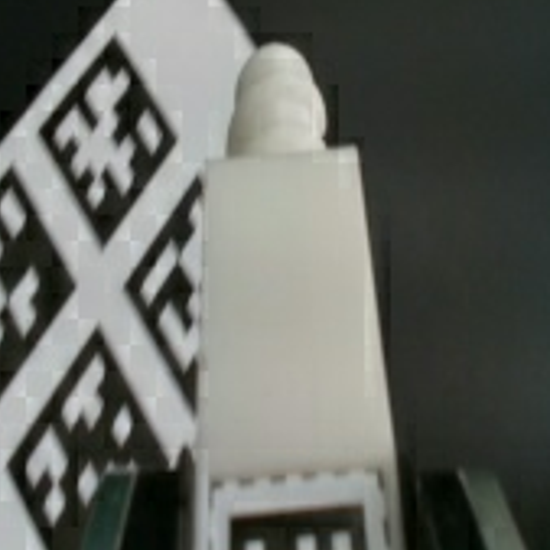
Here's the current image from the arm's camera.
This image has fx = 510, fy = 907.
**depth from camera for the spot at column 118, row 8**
Approx. 26.7cm

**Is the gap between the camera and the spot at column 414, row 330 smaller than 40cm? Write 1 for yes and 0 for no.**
1

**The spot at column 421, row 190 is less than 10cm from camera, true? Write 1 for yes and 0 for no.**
0

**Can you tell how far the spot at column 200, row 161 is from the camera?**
Approx. 25.4cm

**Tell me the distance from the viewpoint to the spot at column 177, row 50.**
Approx. 26.6cm

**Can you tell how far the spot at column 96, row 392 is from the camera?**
Approx. 22.4cm

